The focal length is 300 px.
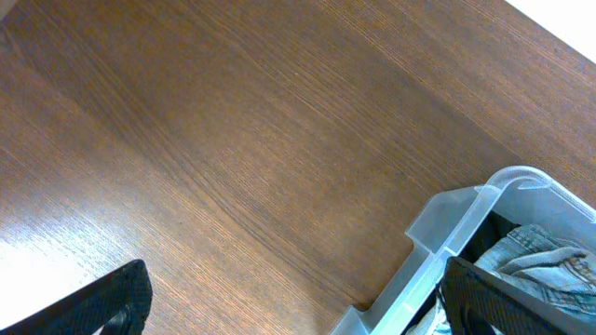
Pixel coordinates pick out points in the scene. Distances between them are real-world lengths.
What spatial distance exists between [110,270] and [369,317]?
303 mm

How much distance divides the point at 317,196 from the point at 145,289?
0.887 feet

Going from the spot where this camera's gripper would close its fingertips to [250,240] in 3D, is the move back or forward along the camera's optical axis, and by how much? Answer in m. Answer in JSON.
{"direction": "forward", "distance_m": 0.257}

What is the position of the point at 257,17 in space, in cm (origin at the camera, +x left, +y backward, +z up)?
(5.1, -37.0, 18.6)

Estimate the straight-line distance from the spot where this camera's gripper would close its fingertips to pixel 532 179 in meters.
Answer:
0.217

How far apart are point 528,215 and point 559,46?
0.720 feet

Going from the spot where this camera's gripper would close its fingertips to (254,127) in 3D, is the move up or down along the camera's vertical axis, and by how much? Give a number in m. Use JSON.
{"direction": "up", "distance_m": 0.083}

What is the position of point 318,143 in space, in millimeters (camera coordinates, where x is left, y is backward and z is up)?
(-23, -359, 29)

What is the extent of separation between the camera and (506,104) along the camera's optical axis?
35.9 centimetres

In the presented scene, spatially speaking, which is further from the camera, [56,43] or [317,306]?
[56,43]

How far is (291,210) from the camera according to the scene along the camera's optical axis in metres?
0.354

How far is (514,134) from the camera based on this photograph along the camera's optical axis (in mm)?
357

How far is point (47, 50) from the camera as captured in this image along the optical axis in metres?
0.370

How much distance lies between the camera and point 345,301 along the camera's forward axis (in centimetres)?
34.6

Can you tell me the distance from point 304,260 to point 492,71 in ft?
1.048

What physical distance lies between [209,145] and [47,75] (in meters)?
0.221

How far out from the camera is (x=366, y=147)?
0.358 metres

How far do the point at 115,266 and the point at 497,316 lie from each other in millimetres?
392

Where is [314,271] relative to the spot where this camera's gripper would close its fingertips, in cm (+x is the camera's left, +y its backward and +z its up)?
(-1.8, -25.4, -8.5)

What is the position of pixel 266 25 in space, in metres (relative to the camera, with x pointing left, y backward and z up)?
(0.040, -0.369, 0.175)

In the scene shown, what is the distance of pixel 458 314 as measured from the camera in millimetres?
86

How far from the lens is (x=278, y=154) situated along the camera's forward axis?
35.8 centimetres

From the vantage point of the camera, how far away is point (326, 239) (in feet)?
1.152
